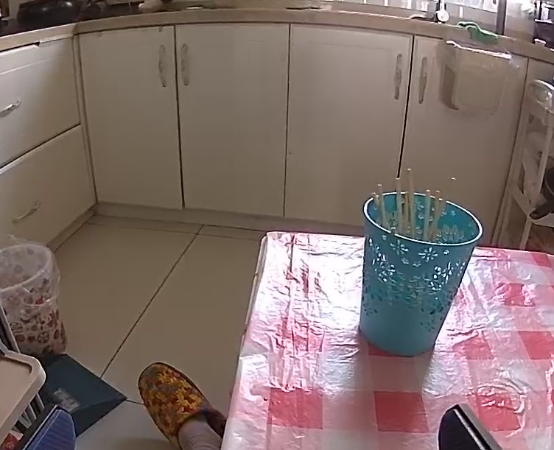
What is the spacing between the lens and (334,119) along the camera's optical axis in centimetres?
139.6

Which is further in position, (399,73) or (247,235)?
(247,235)

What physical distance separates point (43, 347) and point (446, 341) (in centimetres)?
92.3

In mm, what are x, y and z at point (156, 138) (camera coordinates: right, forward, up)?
(-415, 1529, 310)

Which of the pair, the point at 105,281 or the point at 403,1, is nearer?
the point at 105,281

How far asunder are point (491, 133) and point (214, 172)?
930 millimetres

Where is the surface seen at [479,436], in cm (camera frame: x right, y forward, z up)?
(4.7, 8.8, -4.7)

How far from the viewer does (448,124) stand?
1323 mm

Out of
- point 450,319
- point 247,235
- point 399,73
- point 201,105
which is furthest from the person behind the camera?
point 247,235

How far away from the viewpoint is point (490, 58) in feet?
3.548

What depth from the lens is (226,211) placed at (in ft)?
5.312

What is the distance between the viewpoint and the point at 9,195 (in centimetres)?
117.9

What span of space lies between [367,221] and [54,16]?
152.2 cm

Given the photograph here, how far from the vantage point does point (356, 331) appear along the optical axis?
0.541 meters

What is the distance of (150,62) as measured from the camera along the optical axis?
4.601ft

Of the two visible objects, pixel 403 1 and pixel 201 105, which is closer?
pixel 201 105

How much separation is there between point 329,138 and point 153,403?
3.144 ft

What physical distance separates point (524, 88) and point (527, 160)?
228mm

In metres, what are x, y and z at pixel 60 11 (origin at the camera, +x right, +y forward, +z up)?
(-0.783, 1.417, 0.821)

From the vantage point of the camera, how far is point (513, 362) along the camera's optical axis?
0.491 m

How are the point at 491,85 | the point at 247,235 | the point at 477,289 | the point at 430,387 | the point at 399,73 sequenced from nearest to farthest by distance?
the point at 430,387 → the point at 477,289 → the point at 491,85 → the point at 399,73 → the point at 247,235

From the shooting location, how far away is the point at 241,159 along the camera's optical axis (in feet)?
4.970

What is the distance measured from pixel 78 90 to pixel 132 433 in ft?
3.898
